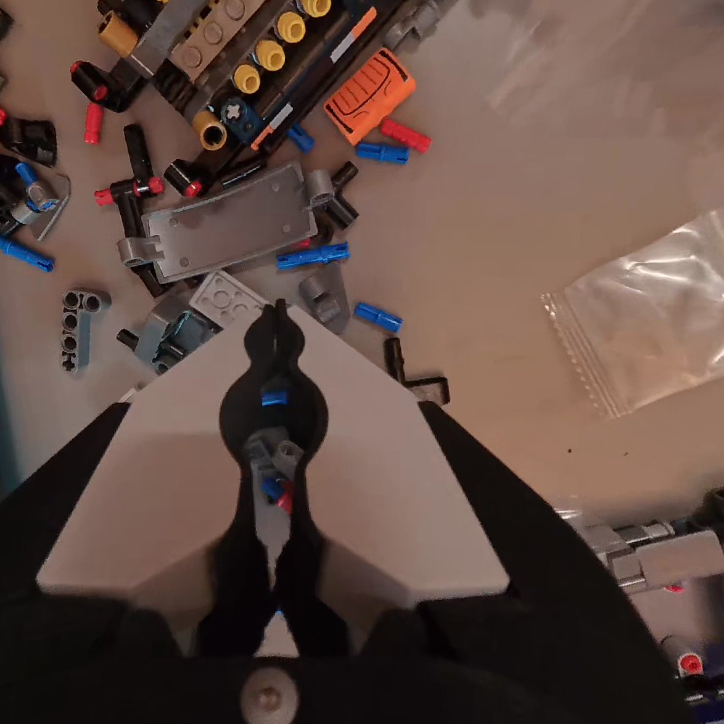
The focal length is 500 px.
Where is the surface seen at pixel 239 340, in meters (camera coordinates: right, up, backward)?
(-0.029, 0.005, -0.110)

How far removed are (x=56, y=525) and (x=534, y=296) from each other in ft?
0.494

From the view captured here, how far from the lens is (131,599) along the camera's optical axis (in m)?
0.058

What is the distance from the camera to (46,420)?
17.8 centimetres

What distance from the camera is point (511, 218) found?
0.165m

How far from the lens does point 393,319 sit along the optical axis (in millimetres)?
167

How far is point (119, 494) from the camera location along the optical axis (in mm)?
71

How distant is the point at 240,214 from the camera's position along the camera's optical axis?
15.9 centimetres

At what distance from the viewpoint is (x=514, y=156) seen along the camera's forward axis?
6.31 inches

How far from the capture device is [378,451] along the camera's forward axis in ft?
0.282

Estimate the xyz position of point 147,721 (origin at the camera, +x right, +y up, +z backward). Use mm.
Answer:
(-21, -34, -45)

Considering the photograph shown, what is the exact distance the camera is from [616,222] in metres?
0.166

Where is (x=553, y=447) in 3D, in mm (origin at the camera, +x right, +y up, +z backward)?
(62, -29, -184)
